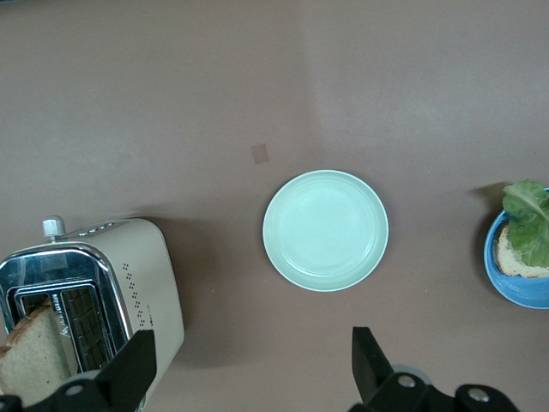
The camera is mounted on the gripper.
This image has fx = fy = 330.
[request] Check the distance from my fingertips to the mint-green plate @ [324, 223]. [centimetres] No need to be exact.
[reply] 39
[request] Find: distance between gripper tips and the toaster @ [105, 278]. [centimetres] No need to be exact.
[reply] 30
